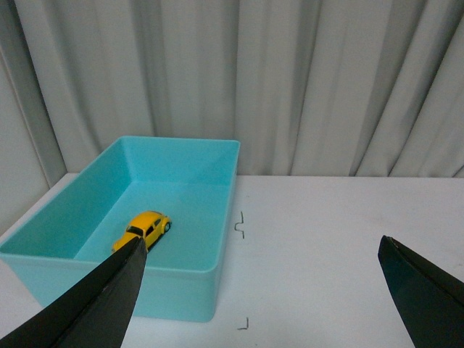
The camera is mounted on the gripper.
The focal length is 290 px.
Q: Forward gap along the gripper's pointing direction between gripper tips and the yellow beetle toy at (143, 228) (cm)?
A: Approx. 23.9 cm.
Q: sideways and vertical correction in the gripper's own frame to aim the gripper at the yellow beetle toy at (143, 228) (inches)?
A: Shift 5.2 in left and 7.7 in down.
